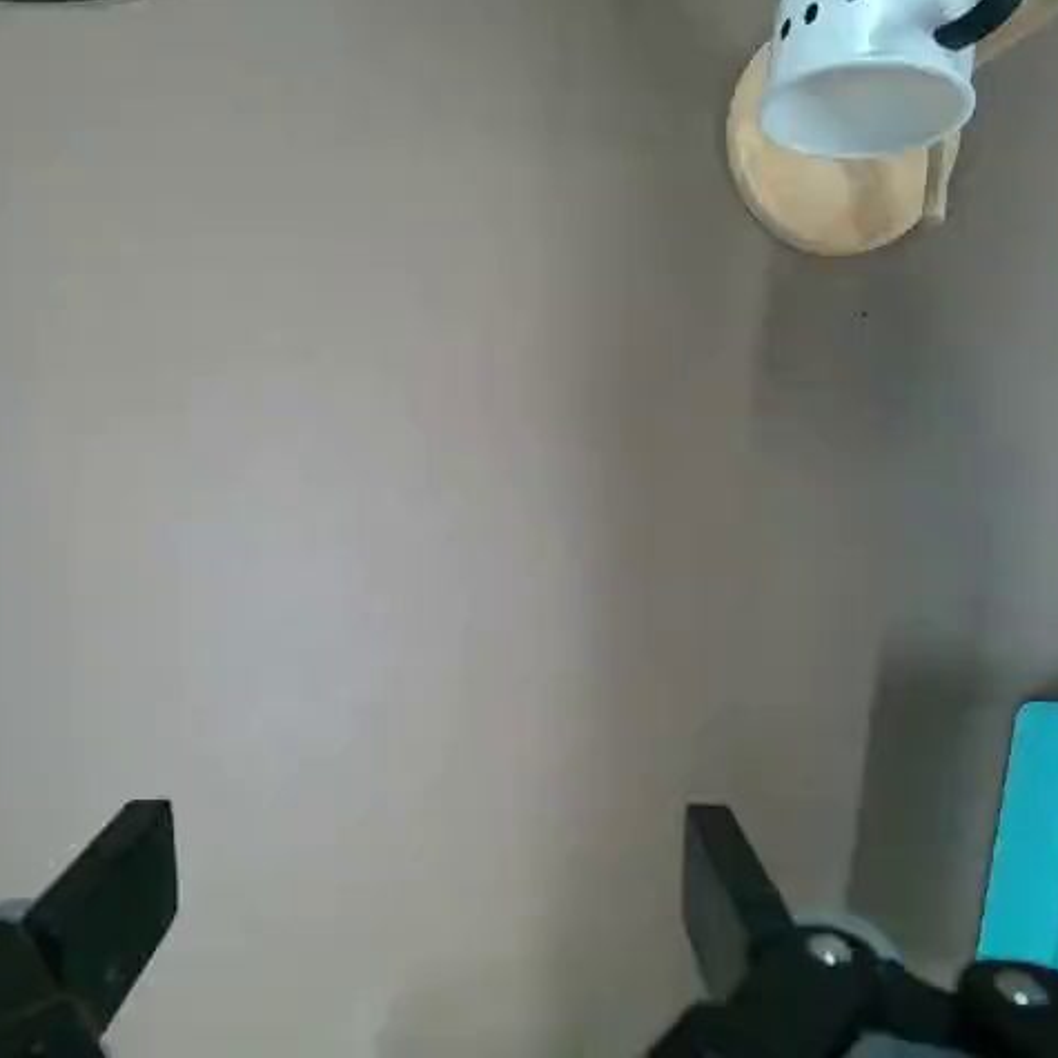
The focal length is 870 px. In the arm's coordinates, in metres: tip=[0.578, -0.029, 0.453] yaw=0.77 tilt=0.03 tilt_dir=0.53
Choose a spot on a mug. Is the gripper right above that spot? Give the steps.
Mug: at (869, 67)
Spot straight below the gripper: (459, 521)
Error right in the picture ≈ 0.180 m
Error up in the picture ≈ 0.221 m
Picture right, in the arm's axes = (cos(yaw), sin(yaw)) = (cos(0.77), sin(0.77)) = (0.718, 0.696)
Picture up, in the arm's axes = (-sin(yaw), cos(yaw)) = (-0.696, 0.718)
Move = error right * picture right + error up * picture up = 0.180 * (0.718, 0.696) + 0.221 * (-0.696, 0.718) = (-0.025, 0.284) m
Goal = tip + move = (0.578, -0.029) + (-0.025, 0.284) = (0.553, 0.255) m
Length of the move = sqrt((-0.025)^2 + 0.284^2) = 0.285 m
Lined up (within 0.02 m)? 0.285 >= 0.02, so no
